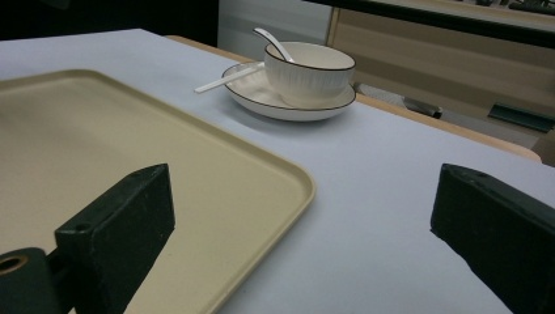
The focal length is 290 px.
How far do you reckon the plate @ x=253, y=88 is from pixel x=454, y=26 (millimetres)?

1052 mm

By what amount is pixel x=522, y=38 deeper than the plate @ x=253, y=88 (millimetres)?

Pixel x=522, y=38 is 583 mm farther back.

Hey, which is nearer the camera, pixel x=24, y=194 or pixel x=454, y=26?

It's pixel x=24, y=194.

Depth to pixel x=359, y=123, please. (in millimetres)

That's 373 mm.

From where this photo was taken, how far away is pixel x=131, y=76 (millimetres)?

About 415 mm.

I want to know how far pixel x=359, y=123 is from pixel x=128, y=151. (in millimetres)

272 mm or so.

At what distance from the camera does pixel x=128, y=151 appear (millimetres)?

I'd estimate 262 mm.

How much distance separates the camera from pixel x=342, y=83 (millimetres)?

Looks like 336 mm.

